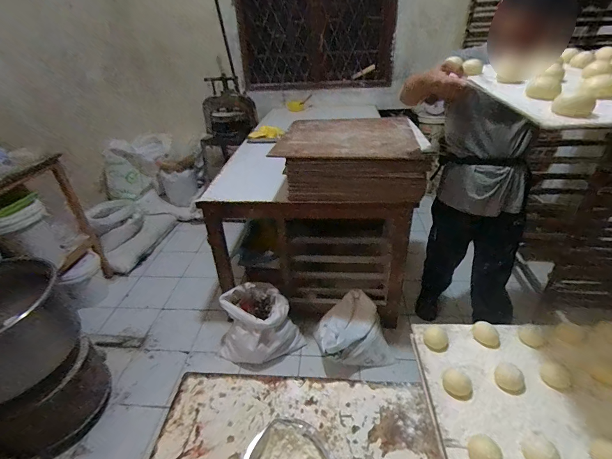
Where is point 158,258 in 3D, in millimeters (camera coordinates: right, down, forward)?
(-1083, 215, 2367)

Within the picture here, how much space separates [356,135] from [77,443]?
5.834 ft

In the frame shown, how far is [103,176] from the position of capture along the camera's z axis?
2239 millimetres

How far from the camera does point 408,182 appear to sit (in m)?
1.34

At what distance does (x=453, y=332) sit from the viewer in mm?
754

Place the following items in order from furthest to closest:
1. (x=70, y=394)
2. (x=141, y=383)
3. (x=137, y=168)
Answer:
(x=137, y=168) > (x=141, y=383) > (x=70, y=394)

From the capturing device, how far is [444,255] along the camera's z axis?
1631 millimetres

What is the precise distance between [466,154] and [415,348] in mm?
880

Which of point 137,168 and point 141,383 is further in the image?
point 137,168

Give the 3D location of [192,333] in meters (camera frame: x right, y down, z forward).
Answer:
(-0.624, 0.570, 1.767)

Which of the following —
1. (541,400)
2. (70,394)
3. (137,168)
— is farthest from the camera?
(137,168)

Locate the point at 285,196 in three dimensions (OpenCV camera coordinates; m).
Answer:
(-0.093, -0.151, 1.453)

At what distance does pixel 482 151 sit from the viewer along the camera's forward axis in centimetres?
125.8

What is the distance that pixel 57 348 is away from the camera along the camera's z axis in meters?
1.17

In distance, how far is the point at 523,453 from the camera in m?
0.55

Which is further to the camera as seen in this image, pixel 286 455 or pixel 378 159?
pixel 378 159

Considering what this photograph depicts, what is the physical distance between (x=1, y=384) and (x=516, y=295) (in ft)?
8.06

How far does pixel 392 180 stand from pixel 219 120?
1.93 metres

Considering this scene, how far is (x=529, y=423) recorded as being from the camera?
57.9 centimetres

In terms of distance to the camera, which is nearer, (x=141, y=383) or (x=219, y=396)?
(x=219, y=396)

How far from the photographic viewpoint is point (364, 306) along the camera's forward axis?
1.65 meters

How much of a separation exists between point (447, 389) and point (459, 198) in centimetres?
94.2

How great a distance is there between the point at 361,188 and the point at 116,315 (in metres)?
1.58
